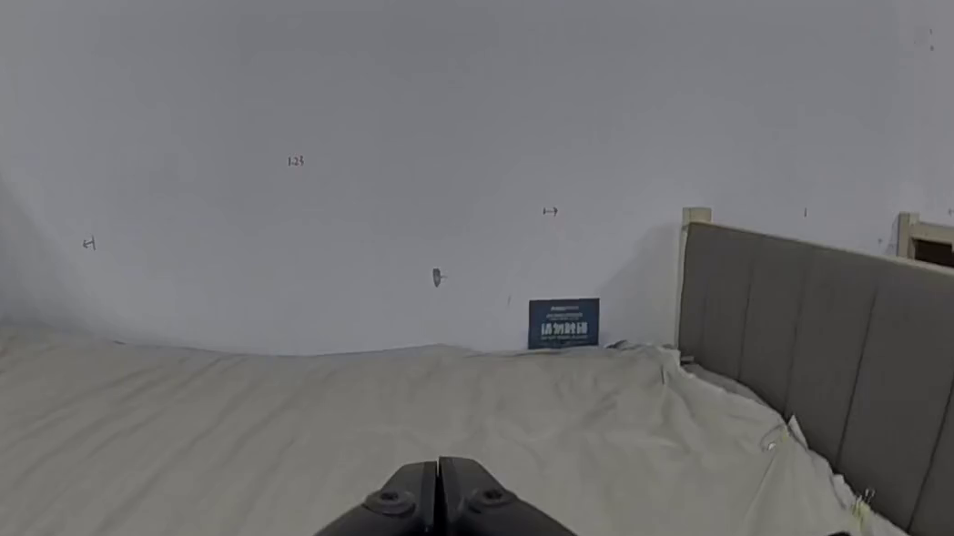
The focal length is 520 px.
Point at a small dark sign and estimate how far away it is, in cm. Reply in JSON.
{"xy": [553, 320], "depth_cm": 124.1}
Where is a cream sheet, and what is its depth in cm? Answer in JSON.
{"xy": [25, 490], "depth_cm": 49.5}
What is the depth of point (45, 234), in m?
1.229
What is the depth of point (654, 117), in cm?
118.5
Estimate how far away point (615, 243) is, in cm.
122.0
